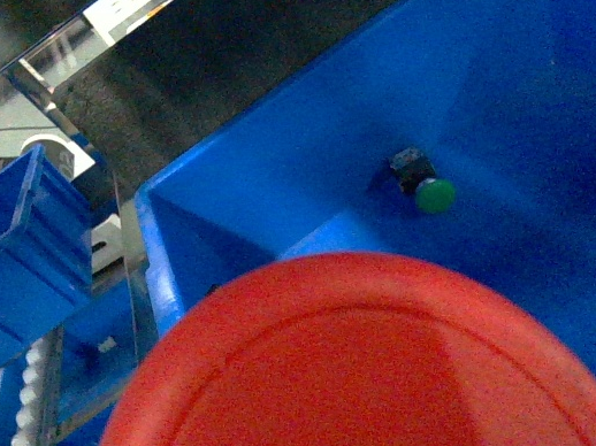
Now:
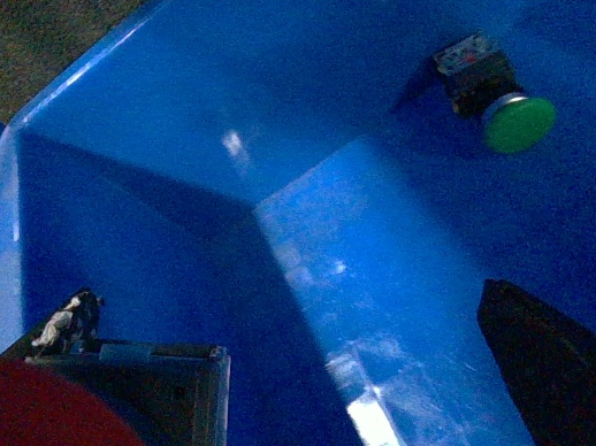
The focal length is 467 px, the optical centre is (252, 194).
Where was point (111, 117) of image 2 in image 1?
[200, 188]
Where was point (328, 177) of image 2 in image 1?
[326, 234]
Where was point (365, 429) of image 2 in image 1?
hidden
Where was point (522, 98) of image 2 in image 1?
[436, 180]
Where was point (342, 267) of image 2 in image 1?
hidden
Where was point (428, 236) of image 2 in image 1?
hidden
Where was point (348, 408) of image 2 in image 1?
hidden
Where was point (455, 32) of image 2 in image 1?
[400, 145]
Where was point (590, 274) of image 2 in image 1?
[479, 276]
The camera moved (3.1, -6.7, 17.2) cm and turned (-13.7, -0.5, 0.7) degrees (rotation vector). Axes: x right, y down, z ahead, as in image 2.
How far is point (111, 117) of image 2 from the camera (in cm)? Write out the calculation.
Same point in image 1: (200, 188)
Lens distortion: small
Without the rotation = (200, 188) rotated by (13.7, 0.5, -0.7) degrees = (202, 74)
Parallax in x = 202 - 111 = 91 px
Pixels from centre = 202 - 252 = -50 px
Depth = (focal length * move right - pixels from centre * move ahead) / parallax = (467 * 3.1 - (-50) * 17.2) / 91 = (1447.7 - (-860)) / 91 = 2307.7 / 91 = 25.4 cm
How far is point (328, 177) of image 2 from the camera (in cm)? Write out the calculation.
Same point in image 1: (326, 234)
Lens distortion: small
Without the rotation = (326, 234) rotated by (13.7, 0.5, -0.7) degrees = (331, 121)
Parallax in y = 121 - 177 = -56 px
Pixels from centre = 121 - 194 = -73 px
Depth = (focal length * move down - pixels from centre * move ahead) / parallax = (467 * (-6.7) - (-73) * 17.2) / (-56) = (-3128.9 - (-1255.6)) / (-56) = -1873.3 / (-56) = 33.5 cm
